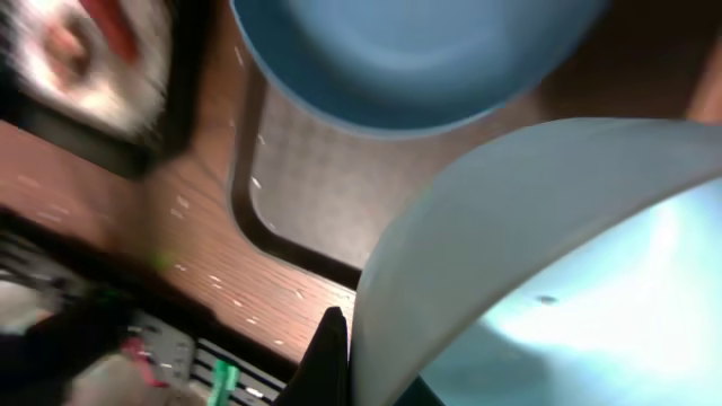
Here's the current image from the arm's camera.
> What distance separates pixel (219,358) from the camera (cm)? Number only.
33.7
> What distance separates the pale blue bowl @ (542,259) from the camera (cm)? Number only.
5.4
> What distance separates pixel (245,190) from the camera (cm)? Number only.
29.4
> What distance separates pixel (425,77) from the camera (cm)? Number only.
23.3
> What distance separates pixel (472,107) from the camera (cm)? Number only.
20.7
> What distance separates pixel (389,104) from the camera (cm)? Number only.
23.7
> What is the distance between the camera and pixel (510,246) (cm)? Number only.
6.0
